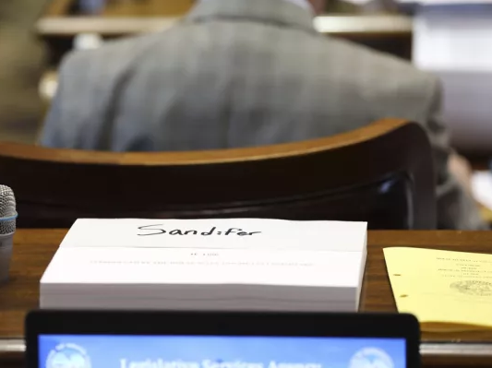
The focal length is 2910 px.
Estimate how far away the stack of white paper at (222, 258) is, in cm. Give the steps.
Endpoints: (46, 266), (364, 266)
Real size ≈ 23.7 cm
Size in pixels = 364 − 46 = 318 px
Depth = focal length × real size / size in pixels = 2910 × 23.7 / 318 = 216.9 cm
